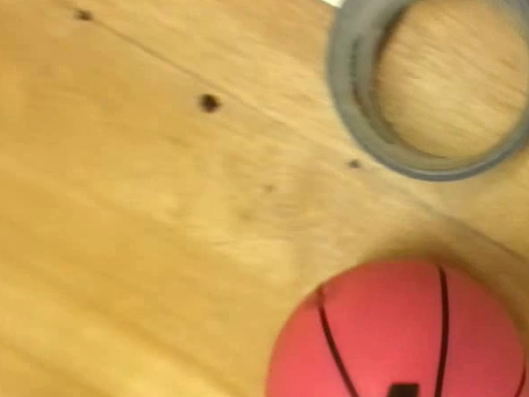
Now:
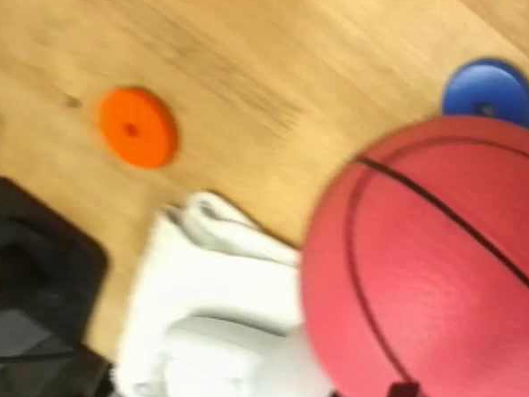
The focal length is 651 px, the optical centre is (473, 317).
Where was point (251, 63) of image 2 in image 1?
out of view
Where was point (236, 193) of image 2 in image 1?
out of view
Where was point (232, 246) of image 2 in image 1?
out of view
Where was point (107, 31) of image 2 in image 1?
out of view
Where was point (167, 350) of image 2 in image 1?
out of view
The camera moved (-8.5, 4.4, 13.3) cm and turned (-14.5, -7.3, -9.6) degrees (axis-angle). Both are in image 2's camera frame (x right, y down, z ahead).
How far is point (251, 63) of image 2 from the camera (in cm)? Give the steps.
Same point in image 1: out of view, so can't triangulate
Estimated depth: about 27.3 cm
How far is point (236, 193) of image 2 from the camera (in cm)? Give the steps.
Same point in image 1: out of view, so can't triangulate
Estimated depth: about 30.9 cm
